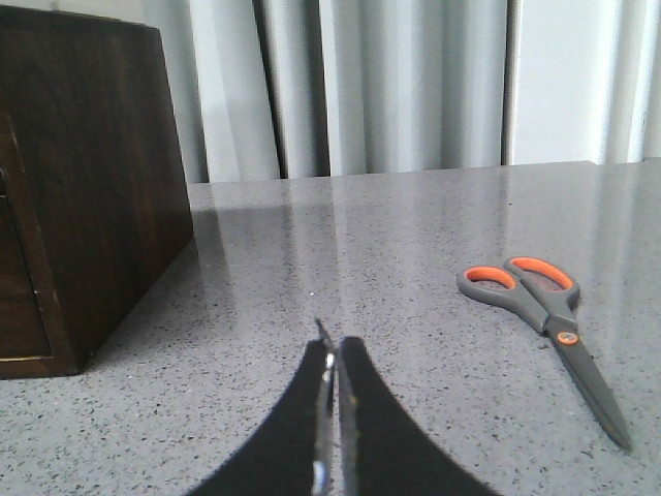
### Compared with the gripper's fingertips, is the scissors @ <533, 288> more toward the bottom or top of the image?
Top

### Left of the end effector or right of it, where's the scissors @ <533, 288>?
Right

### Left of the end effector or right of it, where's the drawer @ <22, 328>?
Left

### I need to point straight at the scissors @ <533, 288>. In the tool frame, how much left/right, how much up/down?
Right by 14.0 cm, down by 8.6 cm

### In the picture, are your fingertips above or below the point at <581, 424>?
Above

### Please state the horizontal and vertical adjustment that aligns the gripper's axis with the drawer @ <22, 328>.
Left by 17.9 cm, down by 8.2 cm

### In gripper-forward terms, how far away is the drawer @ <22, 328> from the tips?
~16.2 cm

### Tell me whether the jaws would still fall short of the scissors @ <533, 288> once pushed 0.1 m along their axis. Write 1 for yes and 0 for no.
1

